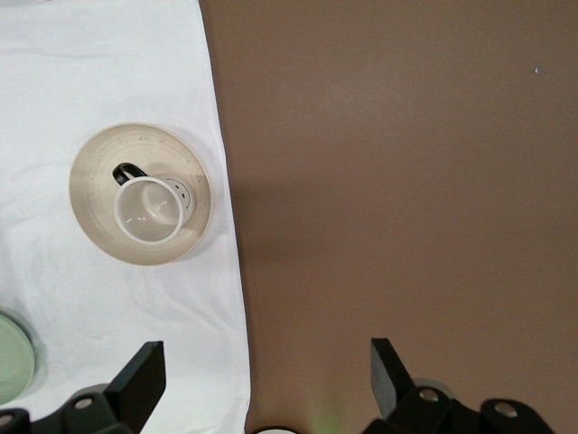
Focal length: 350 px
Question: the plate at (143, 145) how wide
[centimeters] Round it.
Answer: Around 23cm, I'd say.

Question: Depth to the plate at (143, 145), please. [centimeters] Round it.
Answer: About 54cm.

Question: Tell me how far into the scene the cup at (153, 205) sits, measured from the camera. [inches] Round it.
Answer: Somewhere near 22in.

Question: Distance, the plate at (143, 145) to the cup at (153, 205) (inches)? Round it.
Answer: Estimated: 4in.

